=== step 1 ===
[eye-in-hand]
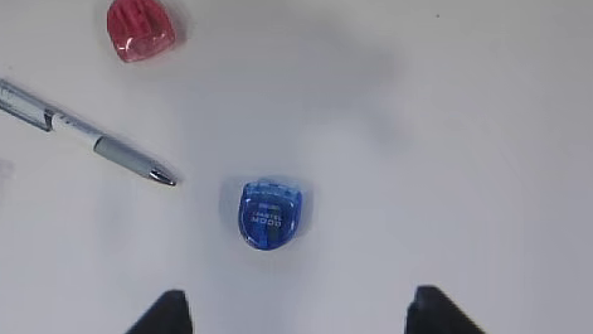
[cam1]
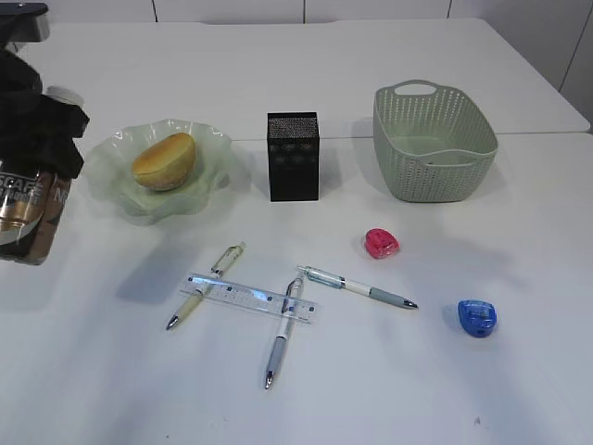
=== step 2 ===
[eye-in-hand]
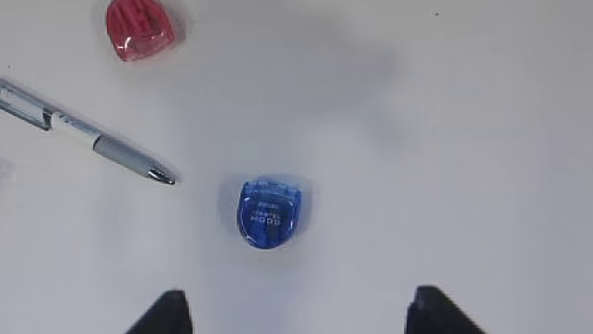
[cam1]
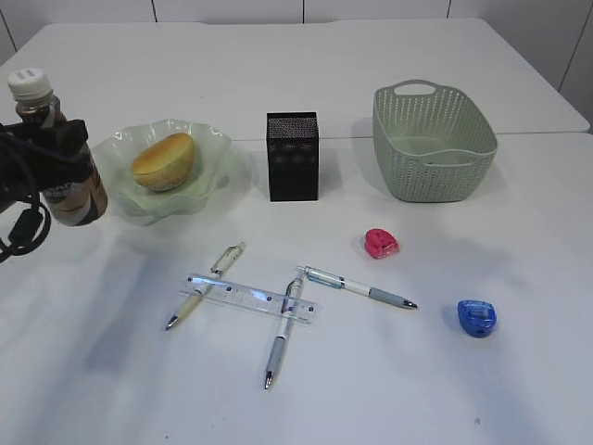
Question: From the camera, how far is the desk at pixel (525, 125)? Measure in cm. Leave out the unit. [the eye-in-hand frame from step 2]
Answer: 37.9

